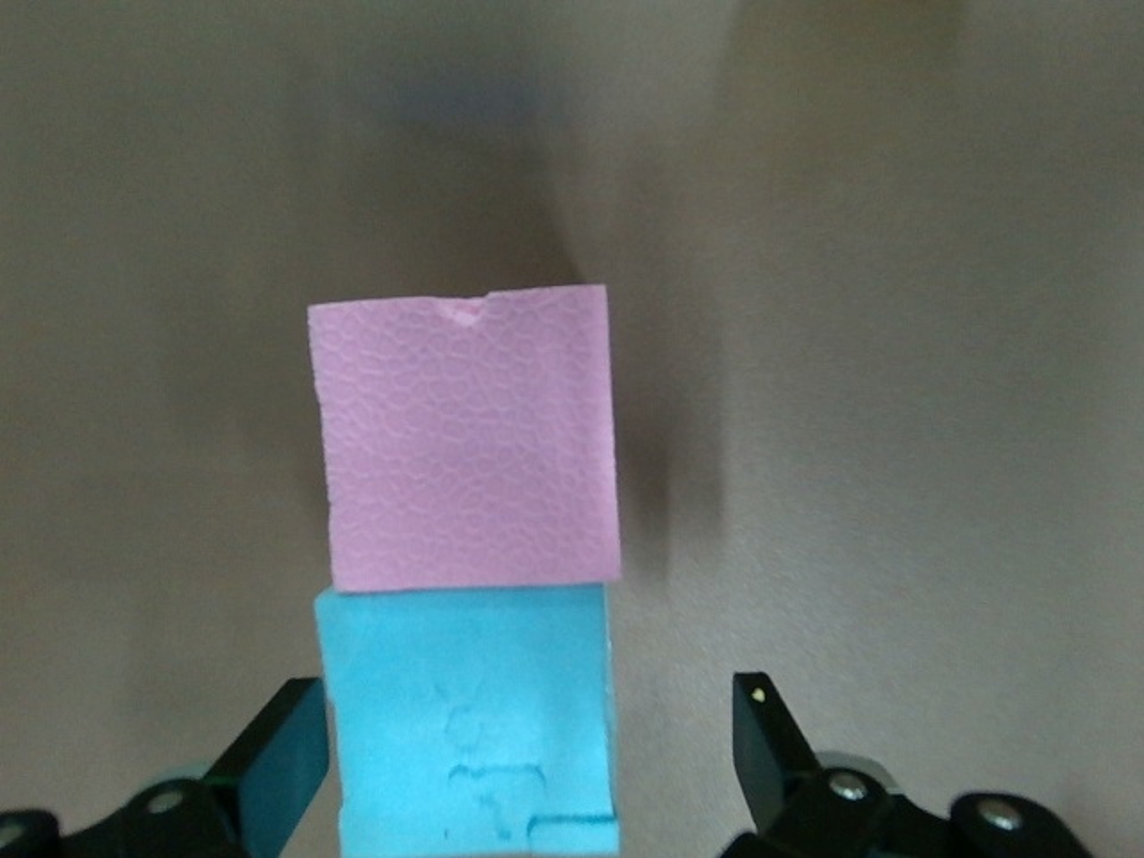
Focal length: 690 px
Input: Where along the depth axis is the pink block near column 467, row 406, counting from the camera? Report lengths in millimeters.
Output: 139
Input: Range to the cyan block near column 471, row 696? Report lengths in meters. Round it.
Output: 0.14
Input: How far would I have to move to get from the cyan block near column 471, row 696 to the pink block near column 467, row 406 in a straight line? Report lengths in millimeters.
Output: 60
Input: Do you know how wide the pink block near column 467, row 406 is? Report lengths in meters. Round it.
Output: 0.06
